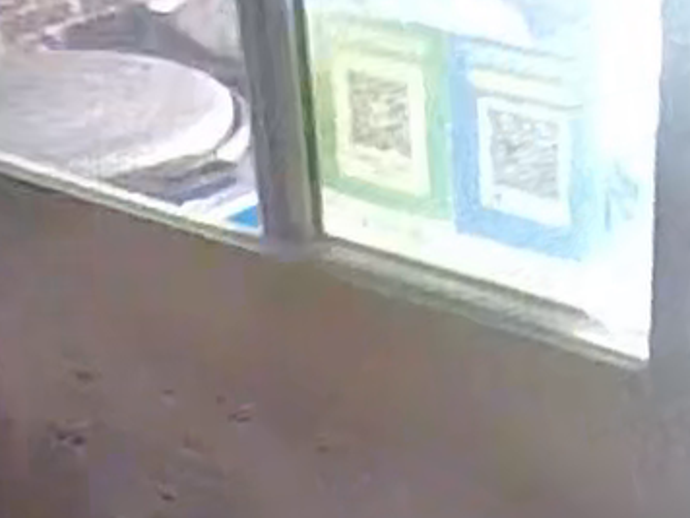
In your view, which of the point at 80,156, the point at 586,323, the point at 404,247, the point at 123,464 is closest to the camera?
the point at 586,323

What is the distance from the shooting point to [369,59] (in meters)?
0.83

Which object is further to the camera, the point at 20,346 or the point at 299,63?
the point at 20,346

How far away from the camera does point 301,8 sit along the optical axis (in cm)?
84.0

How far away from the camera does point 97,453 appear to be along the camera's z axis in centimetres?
107.2

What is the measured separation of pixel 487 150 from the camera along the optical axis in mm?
802

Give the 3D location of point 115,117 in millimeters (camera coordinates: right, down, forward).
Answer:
(-338, -209, 2212)

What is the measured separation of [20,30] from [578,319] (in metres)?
1.88

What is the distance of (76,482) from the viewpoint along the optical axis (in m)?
1.07

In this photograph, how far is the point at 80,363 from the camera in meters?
1.09

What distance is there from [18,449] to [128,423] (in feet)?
0.29

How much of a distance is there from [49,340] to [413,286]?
0.36 metres

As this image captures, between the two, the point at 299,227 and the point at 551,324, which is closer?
the point at 551,324

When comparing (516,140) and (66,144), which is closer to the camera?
(516,140)

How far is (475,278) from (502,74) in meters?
0.12

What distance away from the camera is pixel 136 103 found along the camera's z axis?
7.433ft

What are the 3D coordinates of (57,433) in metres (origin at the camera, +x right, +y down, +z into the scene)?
(-0.209, 0.128, 1.086)

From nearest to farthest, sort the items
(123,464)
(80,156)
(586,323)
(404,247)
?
1. (586,323)
2. (404,247)
3. (123,464)
4. (80,156)

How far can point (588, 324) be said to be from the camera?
30.15 inches

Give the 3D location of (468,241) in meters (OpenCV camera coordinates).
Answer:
(0.071, -0.010, 0.829)

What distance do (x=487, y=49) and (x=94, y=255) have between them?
0.42 metres

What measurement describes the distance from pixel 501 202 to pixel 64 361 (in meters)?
0.43

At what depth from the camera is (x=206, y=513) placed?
1040 mm
